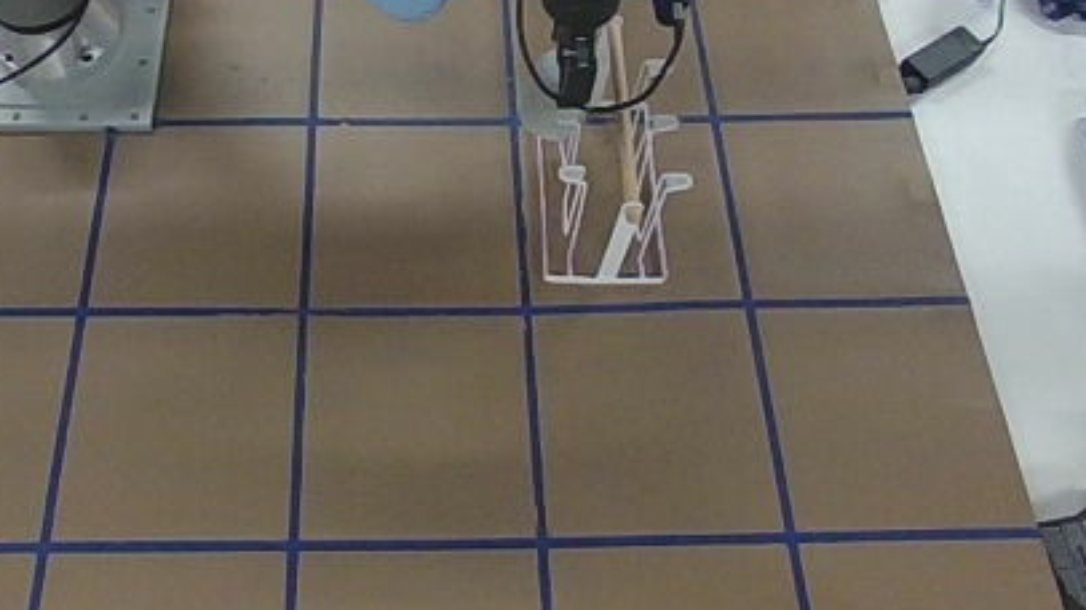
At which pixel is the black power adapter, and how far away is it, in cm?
(932, 62), 128.6 cm
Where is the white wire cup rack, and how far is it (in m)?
(600, 193), 1.131 m
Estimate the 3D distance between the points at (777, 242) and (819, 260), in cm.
4.9
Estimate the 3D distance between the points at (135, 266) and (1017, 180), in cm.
107.1
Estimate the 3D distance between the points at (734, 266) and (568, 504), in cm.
32.4
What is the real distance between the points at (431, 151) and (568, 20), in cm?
30.6
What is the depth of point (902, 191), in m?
1.13
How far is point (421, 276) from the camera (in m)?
1.08
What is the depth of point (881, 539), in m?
0.94
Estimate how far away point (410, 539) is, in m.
0.95
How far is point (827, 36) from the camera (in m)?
1.24
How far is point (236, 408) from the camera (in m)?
1.01
